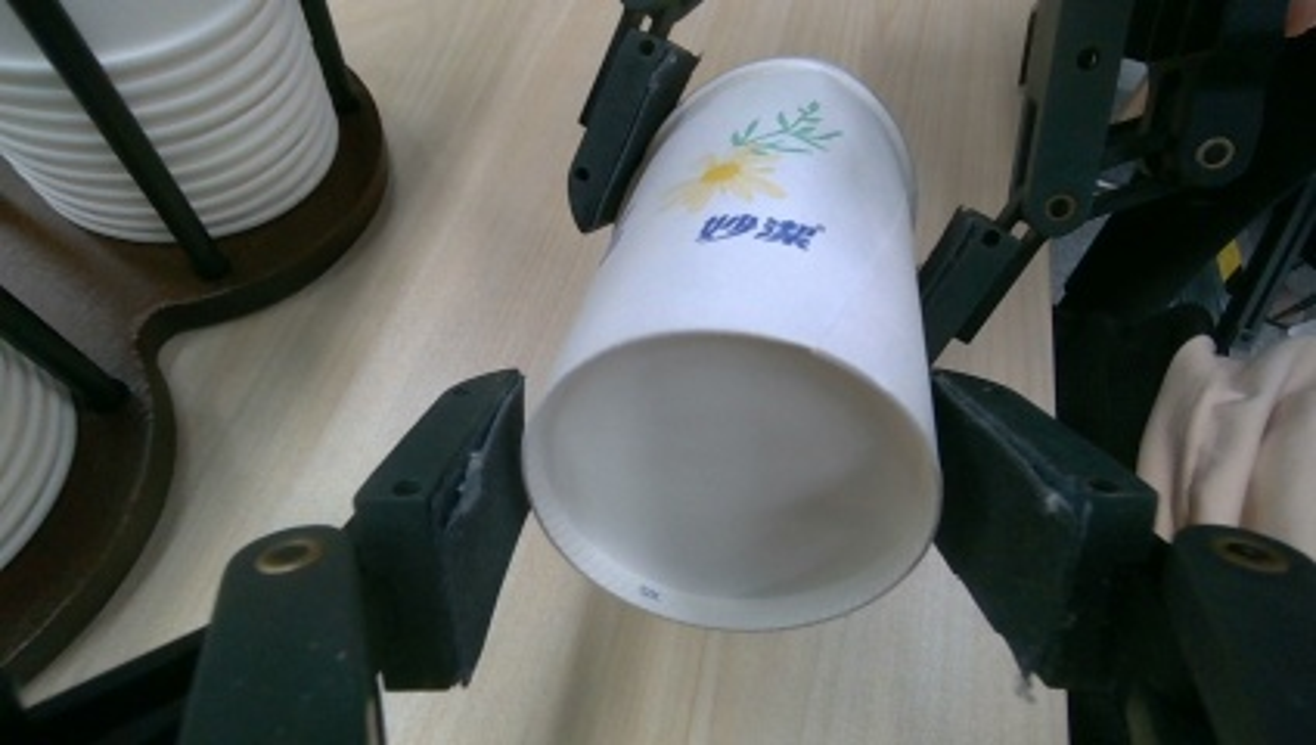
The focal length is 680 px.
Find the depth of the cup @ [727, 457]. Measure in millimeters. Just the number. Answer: 85
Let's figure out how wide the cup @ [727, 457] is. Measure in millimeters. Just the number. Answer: 47
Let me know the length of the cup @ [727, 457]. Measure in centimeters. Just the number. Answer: 9.3
